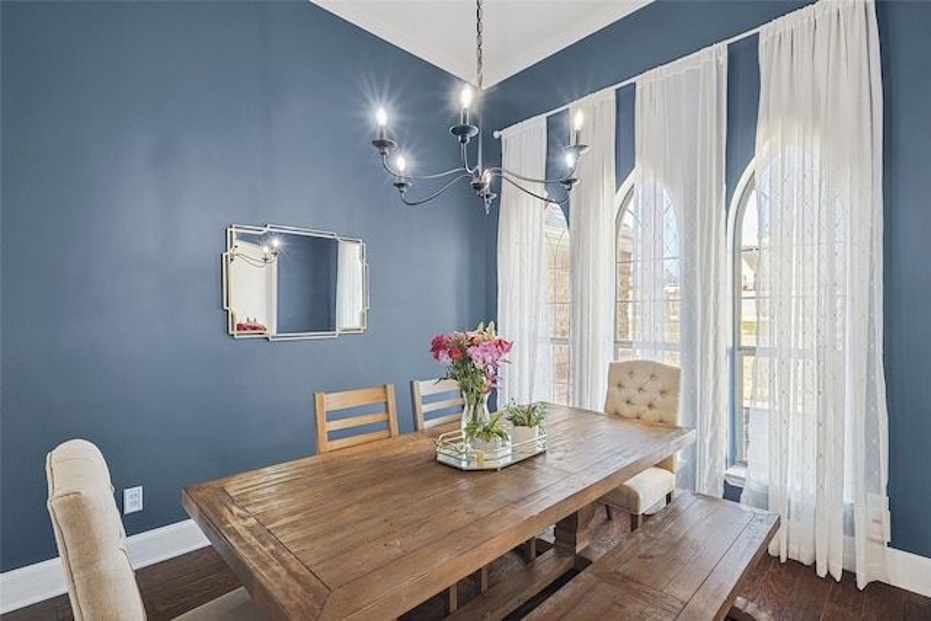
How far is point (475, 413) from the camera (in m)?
1.890
